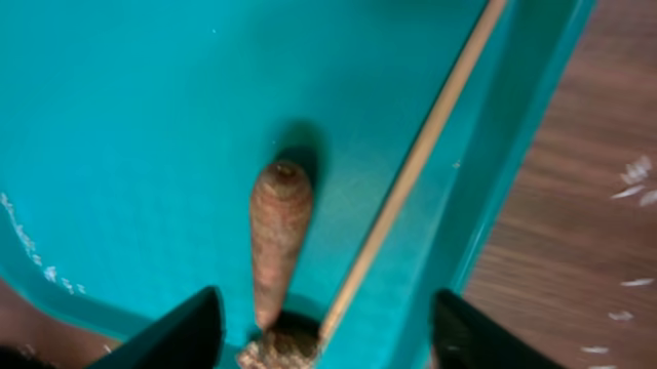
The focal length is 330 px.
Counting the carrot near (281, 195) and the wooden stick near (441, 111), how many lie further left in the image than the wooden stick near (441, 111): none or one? one
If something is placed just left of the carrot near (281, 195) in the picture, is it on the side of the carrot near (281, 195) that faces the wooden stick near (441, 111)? no
